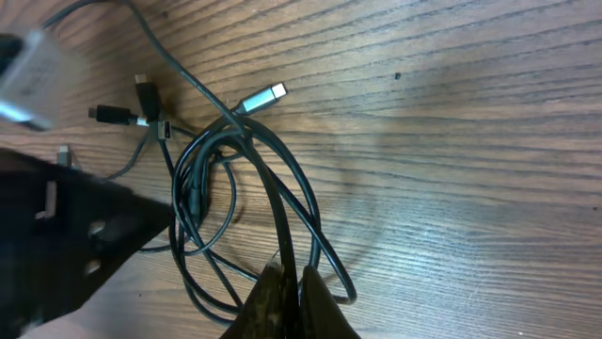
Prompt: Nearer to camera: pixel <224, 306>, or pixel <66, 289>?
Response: For pixel <224, 306> versus pixel <66, 289>, closer to the camera is pixel <66, 289>.

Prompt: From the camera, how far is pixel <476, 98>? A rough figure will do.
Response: The picture puts pixel <476, 98> at a depth of 6 inches.

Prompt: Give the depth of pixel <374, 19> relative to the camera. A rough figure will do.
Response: The z-distance from the camera to pixel <374, 19> is 6 inches.

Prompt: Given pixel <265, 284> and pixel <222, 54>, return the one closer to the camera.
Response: From the camera's viewpoint, the closer of pixel <265, 284> and pixel <222, 54> is pixel <265, 284>.

